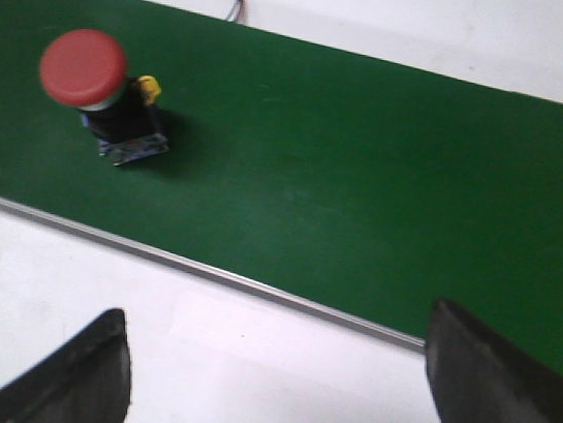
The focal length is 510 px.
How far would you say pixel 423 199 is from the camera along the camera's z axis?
0.903ft

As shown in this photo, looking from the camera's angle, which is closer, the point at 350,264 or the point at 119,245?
the point at 350,264

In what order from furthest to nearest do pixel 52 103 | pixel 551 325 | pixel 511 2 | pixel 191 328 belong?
pixel 511 2 → pixel 191 328 → pixel 52 103 → pixel 551 325

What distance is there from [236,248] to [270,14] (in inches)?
8.39

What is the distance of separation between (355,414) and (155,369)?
12.6 centimetres

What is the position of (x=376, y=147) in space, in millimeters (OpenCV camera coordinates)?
(53, -36, 285)

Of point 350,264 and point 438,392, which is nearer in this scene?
point 438,392

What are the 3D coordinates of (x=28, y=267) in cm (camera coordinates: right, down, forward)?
(-17.1, 3.8, 34.5)

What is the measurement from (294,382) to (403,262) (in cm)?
10.8

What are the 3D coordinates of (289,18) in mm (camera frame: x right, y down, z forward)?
(6, -150, 394)

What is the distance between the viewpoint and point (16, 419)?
0.071m

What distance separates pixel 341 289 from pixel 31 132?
0.198 metres

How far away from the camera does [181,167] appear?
28.6 centimetres

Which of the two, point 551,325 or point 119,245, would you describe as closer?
point 551,325

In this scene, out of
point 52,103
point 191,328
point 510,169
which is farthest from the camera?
point 191,328

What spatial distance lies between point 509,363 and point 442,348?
21 mm

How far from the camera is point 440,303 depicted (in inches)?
4.58

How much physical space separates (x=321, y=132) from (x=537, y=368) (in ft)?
0.708

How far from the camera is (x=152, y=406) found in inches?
12.43

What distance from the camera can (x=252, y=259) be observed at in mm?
269

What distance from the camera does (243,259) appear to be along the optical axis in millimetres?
270

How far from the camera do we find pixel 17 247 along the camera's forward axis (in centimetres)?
34.9

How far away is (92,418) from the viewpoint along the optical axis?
0.303ft
